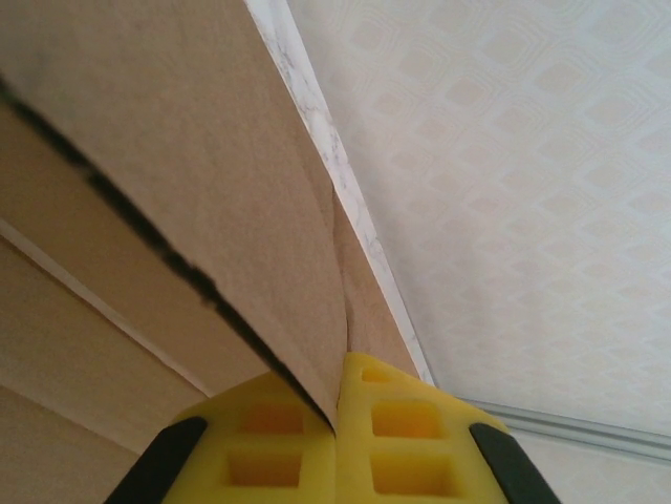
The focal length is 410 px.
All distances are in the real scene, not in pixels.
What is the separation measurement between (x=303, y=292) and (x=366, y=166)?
389 millimetres

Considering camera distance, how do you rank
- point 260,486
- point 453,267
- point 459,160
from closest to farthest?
point 260,486, point 459,160, point 453,267

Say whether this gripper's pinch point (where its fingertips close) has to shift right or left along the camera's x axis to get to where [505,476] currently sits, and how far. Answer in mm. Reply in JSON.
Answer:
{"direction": "right", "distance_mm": 21}

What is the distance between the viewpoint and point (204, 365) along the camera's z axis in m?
0.24

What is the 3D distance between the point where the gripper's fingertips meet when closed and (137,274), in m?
0.14

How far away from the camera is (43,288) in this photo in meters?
0.18

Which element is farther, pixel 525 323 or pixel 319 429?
pixel 525 323

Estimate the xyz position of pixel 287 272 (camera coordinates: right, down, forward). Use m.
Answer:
(-0.007, 0.003, 0.065)

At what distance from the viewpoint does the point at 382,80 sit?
0.37 meters

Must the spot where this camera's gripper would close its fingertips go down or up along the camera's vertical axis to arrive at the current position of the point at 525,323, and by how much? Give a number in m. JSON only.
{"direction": "down", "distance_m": 0.070}

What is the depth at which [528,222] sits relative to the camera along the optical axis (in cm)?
42.2

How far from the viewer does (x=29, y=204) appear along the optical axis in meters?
0.17

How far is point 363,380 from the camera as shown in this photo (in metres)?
0.08

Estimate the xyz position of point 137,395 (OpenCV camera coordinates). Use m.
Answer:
(-0.105, 0.078, 0.219)

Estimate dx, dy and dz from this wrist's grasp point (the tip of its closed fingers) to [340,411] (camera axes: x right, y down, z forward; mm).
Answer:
(0, -3, -27)

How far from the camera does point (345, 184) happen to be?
0.42 m

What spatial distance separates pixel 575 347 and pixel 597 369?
0.192 ft

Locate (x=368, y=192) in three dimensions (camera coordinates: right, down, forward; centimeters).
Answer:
(3.9, -6.5, 46.5)

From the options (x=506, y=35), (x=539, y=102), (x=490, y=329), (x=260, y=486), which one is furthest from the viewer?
(x=490, y=329)

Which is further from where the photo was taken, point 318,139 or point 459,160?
point 459,160

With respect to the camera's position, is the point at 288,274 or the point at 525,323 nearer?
the point at 288,274

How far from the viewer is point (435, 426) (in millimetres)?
66

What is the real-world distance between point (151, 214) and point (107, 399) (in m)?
0.21

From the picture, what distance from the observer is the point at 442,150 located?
399mm

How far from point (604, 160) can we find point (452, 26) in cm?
17.0

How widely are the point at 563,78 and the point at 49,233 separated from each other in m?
0.35

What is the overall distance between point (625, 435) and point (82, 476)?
77.6 centimetres
